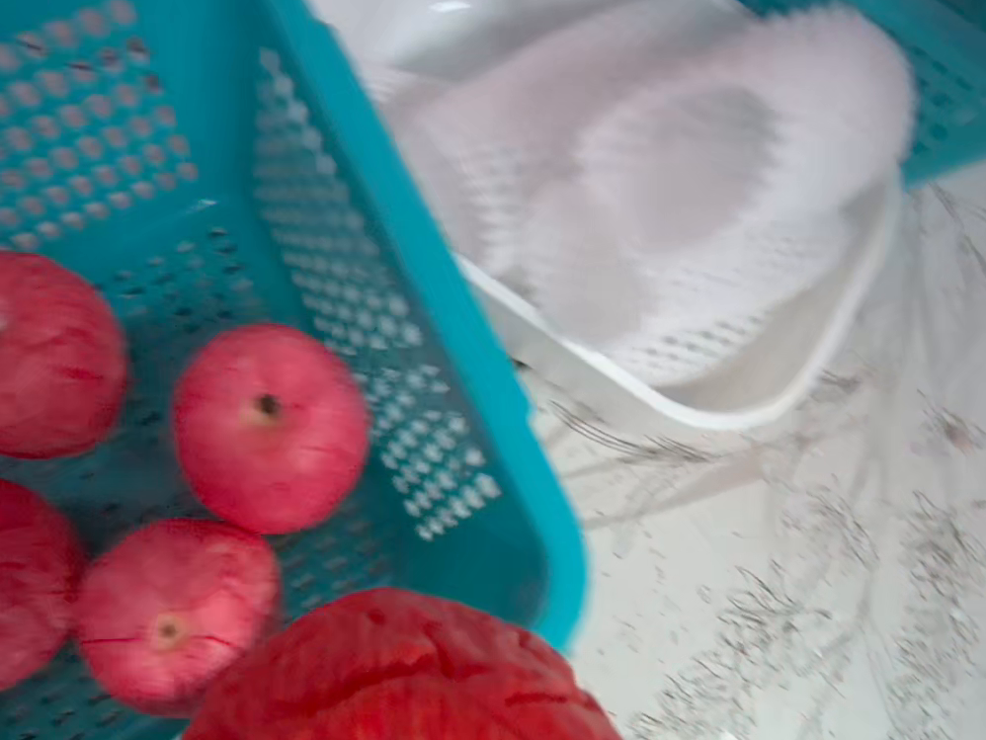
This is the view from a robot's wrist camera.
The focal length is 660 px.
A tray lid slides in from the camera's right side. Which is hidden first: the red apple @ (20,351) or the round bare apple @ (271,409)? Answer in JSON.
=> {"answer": "the round bare apple"}
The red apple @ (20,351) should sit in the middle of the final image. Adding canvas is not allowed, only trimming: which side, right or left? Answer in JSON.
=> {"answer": "right"}
